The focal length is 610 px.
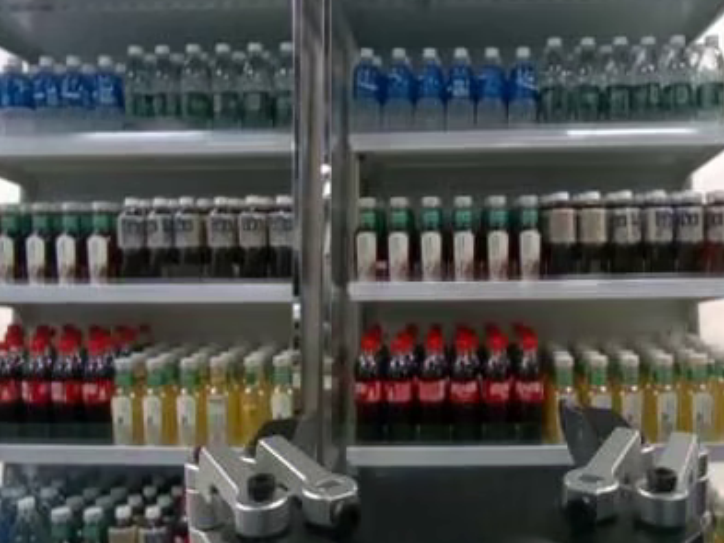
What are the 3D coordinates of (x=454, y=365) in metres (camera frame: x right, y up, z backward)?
(0.204, -0.206, -1.322)

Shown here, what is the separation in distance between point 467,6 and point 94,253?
3.508 ft

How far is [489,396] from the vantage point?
1.298 m

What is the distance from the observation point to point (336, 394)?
4.258 feet

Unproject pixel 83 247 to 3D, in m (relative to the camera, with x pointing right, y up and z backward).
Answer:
(-0.631, 0.053, -1.473)

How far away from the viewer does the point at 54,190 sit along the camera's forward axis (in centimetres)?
184.4

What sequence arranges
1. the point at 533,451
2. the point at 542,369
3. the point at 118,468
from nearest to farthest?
1. the point at 533,451
2. the point at 542,369
3. the point at 118,468

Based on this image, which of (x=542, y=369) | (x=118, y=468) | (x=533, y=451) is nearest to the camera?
(x=533, y=451)

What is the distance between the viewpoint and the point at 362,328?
1.500 meters

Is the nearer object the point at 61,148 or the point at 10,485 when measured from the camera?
the point at 61,148

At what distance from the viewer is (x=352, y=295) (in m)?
1.334

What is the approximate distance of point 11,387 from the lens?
4.744ft

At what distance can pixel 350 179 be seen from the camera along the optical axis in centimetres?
139.6

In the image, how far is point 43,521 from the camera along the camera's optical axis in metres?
1.433

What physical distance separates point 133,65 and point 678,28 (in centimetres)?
135.4

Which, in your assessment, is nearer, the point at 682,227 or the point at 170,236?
the point at 682,227

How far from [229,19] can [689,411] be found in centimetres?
144.6

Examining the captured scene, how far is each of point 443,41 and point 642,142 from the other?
65.8 centimetres

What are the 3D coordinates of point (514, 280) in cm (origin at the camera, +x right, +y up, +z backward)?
(34.5, -2.1, -134.4)

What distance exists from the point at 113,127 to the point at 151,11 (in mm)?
328

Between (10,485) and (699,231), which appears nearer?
(699,231)

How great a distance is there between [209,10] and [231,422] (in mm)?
998

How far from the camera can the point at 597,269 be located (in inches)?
51.84
